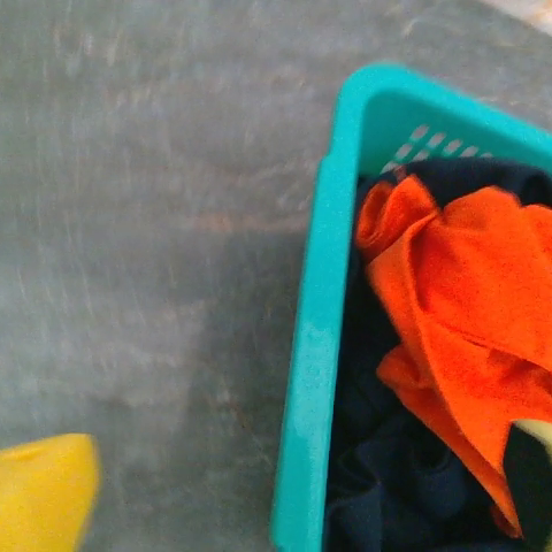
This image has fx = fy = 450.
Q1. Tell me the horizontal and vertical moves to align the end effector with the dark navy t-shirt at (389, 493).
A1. About 3 cm right and 7 cm down.

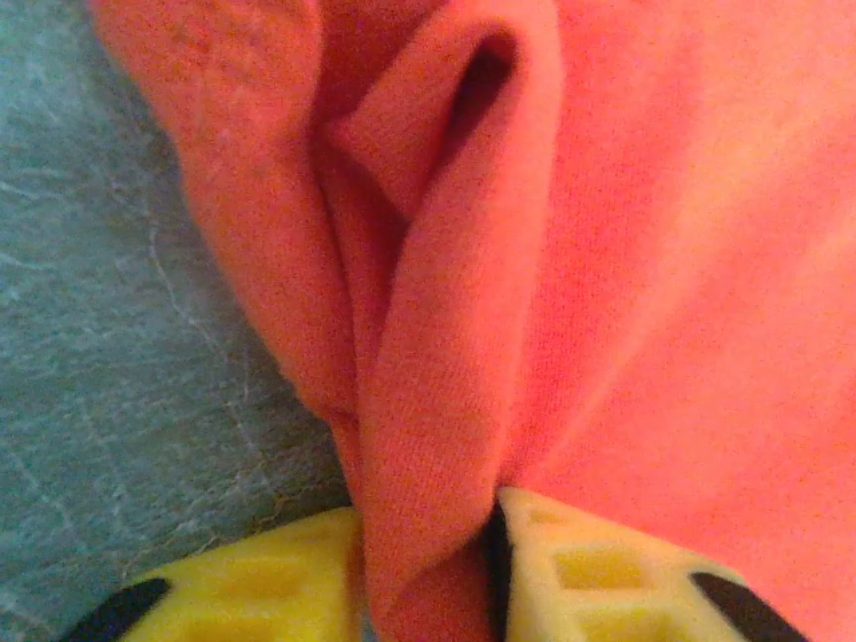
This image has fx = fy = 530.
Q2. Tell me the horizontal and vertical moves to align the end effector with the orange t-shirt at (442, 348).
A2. About 0 cm right and 4 cm up.

